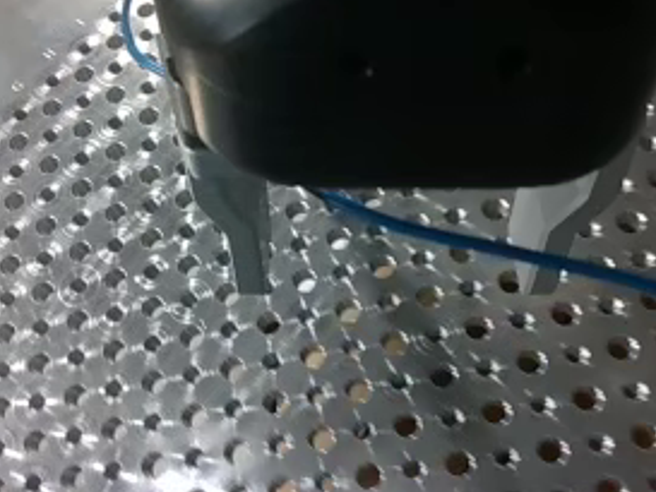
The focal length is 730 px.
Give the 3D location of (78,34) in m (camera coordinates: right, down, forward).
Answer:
(-0.110, -0.094, 0.327)

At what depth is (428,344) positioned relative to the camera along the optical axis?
24.3 cm

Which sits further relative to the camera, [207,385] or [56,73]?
[56,73]

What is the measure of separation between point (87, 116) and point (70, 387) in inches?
4.52

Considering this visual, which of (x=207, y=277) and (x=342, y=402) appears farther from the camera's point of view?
(x=207, y=277)

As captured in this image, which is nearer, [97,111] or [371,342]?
[371,342]

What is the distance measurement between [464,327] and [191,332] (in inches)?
3.81

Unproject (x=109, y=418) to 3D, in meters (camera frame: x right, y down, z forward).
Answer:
(-0.076, 0.060, 0.254)

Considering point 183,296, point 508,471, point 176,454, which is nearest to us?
point 508,471

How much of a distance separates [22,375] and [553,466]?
0.609 ft

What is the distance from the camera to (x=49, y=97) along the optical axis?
0.315 meters

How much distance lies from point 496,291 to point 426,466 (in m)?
0.062

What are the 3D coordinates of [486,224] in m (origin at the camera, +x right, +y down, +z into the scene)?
(0.056, -0.008, 0.256)

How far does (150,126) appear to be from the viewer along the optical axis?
30.0 centimetres

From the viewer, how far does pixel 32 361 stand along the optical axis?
268 mm

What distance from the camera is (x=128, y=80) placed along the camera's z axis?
311 millimetres

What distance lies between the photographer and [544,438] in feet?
0.739

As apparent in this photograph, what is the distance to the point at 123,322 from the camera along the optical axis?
0.876ft

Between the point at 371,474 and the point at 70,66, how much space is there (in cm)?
21.5

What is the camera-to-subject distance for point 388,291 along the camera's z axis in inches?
9.95

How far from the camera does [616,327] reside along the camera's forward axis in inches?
9.21

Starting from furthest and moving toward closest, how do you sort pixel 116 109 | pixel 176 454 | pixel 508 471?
pixel 116 109, pixel 176 454, pixel 508 471

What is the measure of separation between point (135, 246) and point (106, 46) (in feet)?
0.325
